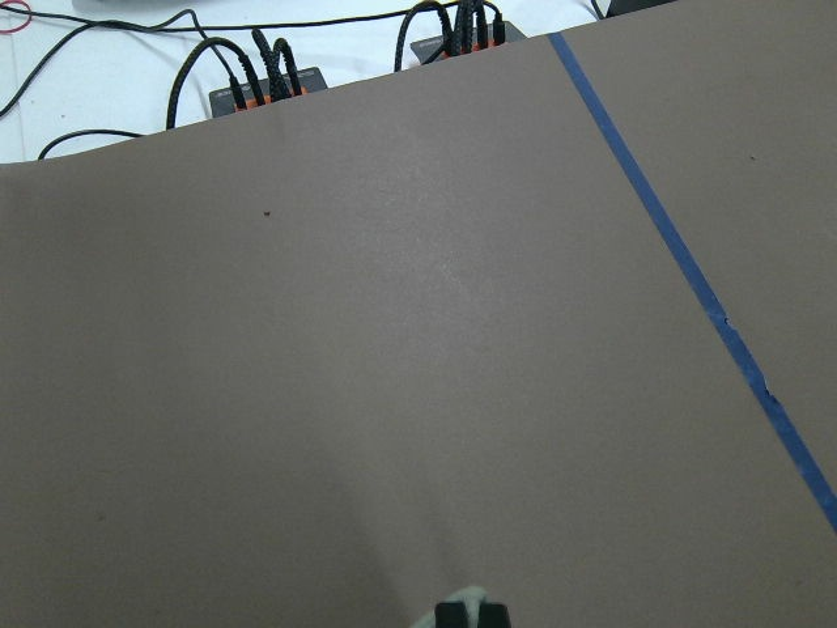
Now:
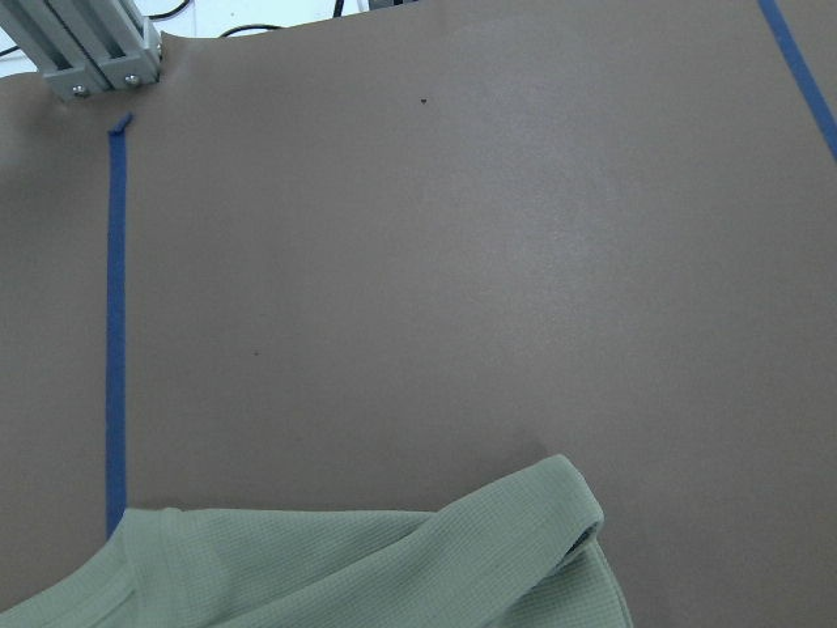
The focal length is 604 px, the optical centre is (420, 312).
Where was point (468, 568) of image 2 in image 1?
out of view
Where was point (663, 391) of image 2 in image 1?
[535, 497]
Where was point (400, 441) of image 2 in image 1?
[268, 598]
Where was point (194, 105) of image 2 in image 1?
[11, 238]
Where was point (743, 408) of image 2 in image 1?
[613, 503]
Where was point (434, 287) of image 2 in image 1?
[292, 415]
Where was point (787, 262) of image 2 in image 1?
[636, 346]
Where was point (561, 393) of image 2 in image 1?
[435, 514]
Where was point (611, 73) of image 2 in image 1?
[452, 172]
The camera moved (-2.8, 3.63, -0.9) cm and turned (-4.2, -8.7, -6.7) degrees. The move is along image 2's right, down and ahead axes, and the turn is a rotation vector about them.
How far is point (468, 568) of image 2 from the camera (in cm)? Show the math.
Match in image 1: out of view, so can't triangulate
Depth ~ 26.3 cm
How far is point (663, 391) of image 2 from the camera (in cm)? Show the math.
Match in image 1: (535, 497)
Lens distortion: small
Without the rotation = (535, 497) rotated by (4.2, 8.7, 6.7) degrees = (609, 473)
Parallax in y = 473 - 391 = 82 px
Pixels from centre = 473 - 312 = 161 px
Depth = (focal length * move down - pixels from centre * move ahead) / parallax = (604 * 3.63 - 161 * (-0.9)) / 82 = (2192.52 - (-144.9)) / 82 = 2337.42 / 82 = 28.5 cm
